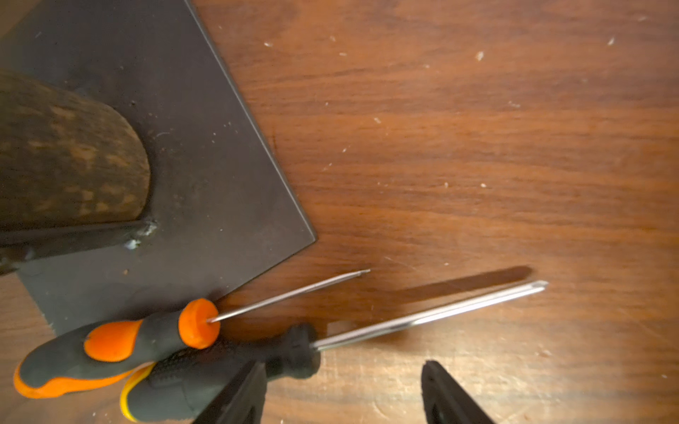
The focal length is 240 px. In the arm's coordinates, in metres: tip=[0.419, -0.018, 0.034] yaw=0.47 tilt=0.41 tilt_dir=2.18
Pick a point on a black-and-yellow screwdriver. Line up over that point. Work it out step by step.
Black-and-yellow screwdriver: pixel (220, 370)
Going straight down, the gripper lands at: (341, 344)
Gap right in the picture ≈ -0.050 m
Gap up in the picture ≈ -0.005 m
Picture right, in the arm's axes = (cos(yaw), sin(yaw)) = (cos(0.47), sin(0.47)) = (0.892, 0.453)
Picture up, in the arm's axes = (-sin(yaw), cos(yaw)) = (-0.453, 0.892)
Move = gap right * picture right + gap up * picture up = -0.050 * (0.892, 0.453) + (-0.005) * (-0.453, 0.892) = (-0.042, -0.027) m
New position = tip + move = (0.419, -0.018) + (-0.042, -0.027) = (0.377, -0.045) m
Distance to move = sqrt((-0.042)^2 + (-0.027)^2) = 0.050 m
Lined up to begin with (within 0.02 m)? 0.050 >= 0.02, so no
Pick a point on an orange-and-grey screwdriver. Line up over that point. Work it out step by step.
Orange-and-grey screwdriver: pixel (121, 345)
Going straight down, the gripper lands at: (341, 344)
Gap right in the picture ≈ -0.092 m
Gap up in the picture ≈ 0.005 m
Picture right, in the arm's axes = (cos(yaw), sin(yaw)) = (cos(0.47), sin(0.47)) = (0.892, 0.453)
Picture up, in the arm's axes = (-sin(yaw), cos(yaw)) = (-0.453, 0.892)
Move = gap right * picture right + gap up * picture up = -0.092 * (0.892, 0.453) + 0.005 * (-0.453, 0.892) = (-0.084, -0.037) m
New position = tip + move = (0.419, -0.018) + (-0.084, -0.037) = (0.335, -0.055) m
Distance to move = sqrt((-0.084)^2 + (-0.037)^2) = 0.092 m
Lined up to begin with (within 0.02 m)? 0.092 >= 0.02, so no
